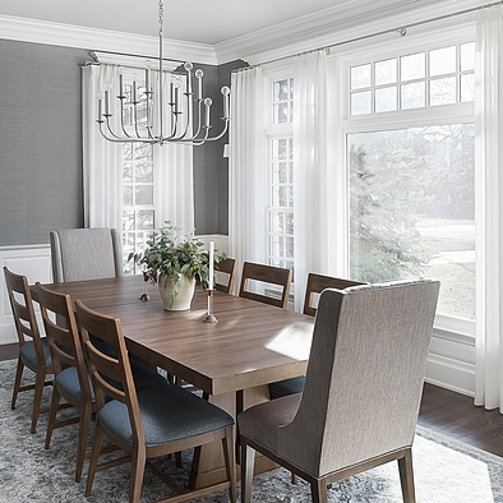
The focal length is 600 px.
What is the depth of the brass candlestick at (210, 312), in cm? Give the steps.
Edge pixels: (207, 289), (211, 324)
Real size ≈ 17.9 cm
Apparent size = √((211 − 207)² + (324 − 289)²) = 35 px
Distance from the camera = focal length × real size ÷ apparent size = 600 × 17.9 ÷ 35 = 306.9 cm
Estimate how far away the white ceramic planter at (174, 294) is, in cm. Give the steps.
Edge pixels: (157, 286), (195, 286)
Real size ≈ 20.7 cm
Apparent size = 195 − 157 = 38 px
Distance from the camera = focal length × real size ÷ apparent size = 600 × 20.7 ÷ 38 = 326.8 cm
